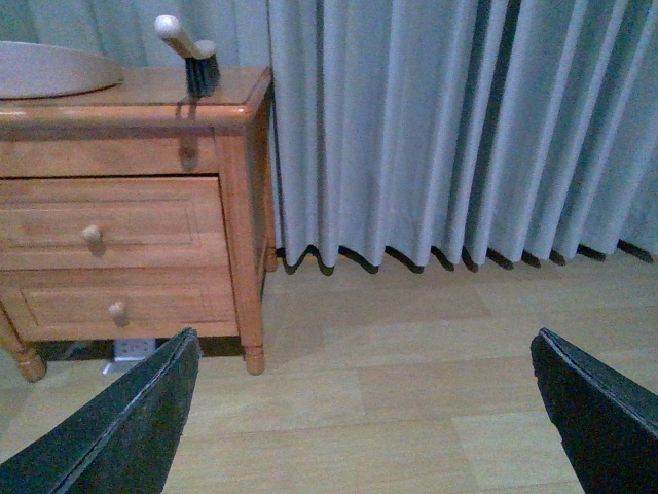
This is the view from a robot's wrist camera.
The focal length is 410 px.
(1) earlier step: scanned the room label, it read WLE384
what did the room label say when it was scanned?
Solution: it said WLE384
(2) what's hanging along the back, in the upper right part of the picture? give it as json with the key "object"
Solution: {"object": "curtain"}
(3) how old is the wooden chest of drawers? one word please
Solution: unknown
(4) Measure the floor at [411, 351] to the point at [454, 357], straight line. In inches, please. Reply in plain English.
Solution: Looks like 3.6 inches.
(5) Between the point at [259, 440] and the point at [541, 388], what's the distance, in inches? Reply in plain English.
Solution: Around 26.9 inches.
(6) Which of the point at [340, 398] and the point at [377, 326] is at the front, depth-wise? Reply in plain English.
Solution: The nearer one is the point at [340, 398].
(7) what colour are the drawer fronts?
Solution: they're a warm orangey brown.
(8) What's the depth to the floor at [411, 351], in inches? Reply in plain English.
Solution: It's 34.8 inches away.
